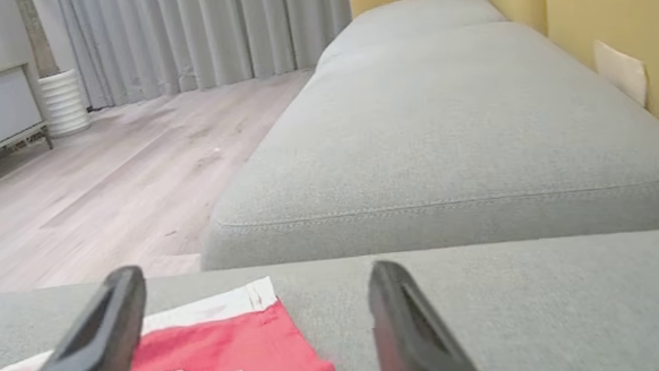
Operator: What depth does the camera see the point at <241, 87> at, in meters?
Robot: 3.706 m
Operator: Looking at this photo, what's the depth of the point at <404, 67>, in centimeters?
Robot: 114.1 cm
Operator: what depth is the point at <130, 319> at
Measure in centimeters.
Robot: 9.2 cm
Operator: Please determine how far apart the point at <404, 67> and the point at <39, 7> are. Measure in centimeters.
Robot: 343.0 cm
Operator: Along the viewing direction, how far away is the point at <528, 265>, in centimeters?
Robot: 38.5 cm
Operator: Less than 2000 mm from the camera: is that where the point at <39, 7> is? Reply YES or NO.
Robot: NO
